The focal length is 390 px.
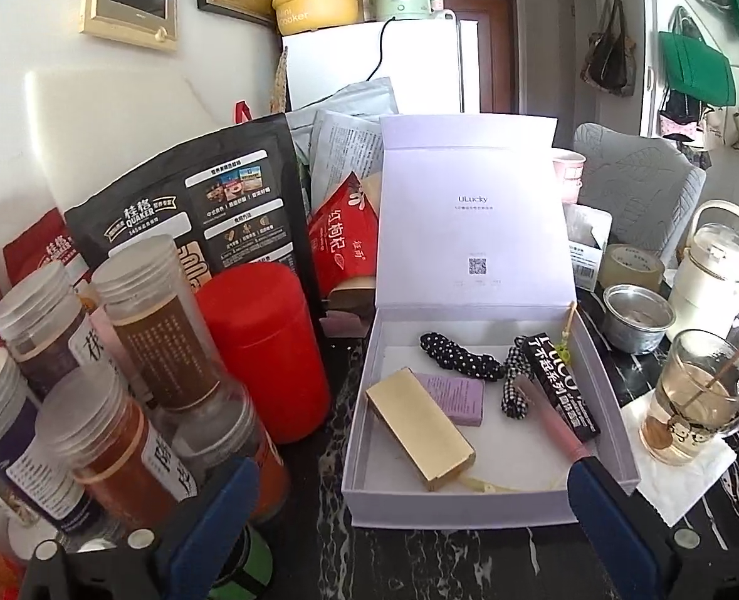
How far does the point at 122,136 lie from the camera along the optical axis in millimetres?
367

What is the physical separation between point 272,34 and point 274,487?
1.215 metres

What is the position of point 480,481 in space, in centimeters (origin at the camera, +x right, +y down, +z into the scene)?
(9.0, 14.8, 28.1)

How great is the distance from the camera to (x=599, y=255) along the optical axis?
467 mm

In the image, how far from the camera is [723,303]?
300 millimetres

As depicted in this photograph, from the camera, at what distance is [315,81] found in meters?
0.899

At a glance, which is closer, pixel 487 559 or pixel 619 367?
pixel 487 559

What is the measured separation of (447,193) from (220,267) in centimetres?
27.4

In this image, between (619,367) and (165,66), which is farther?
(165,66)

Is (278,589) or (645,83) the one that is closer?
(278,589)

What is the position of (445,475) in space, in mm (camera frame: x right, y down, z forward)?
(56, 132, 264)

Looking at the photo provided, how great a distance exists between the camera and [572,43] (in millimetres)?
2175

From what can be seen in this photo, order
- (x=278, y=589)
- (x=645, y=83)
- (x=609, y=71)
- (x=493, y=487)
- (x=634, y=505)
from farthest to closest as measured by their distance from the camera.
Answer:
(x=609, y=71) → (x=645, y=83) → (x=493, y=487) → (x=278, y=589) → (x=634, y=505)

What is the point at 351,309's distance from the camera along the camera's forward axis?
459 millimetres

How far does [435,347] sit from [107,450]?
1.073ft

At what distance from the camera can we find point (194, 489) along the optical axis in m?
0.204

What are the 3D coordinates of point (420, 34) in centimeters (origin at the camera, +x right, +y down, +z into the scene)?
(11.1, -70.4, 82.7)

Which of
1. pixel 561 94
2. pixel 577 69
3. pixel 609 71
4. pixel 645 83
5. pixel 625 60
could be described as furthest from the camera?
pixel 561 94

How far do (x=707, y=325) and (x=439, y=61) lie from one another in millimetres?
891

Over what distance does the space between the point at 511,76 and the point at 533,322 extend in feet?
12.704

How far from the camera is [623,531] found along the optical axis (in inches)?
2.37

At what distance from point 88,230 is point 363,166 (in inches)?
15.25

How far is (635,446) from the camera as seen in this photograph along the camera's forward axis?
279 mm
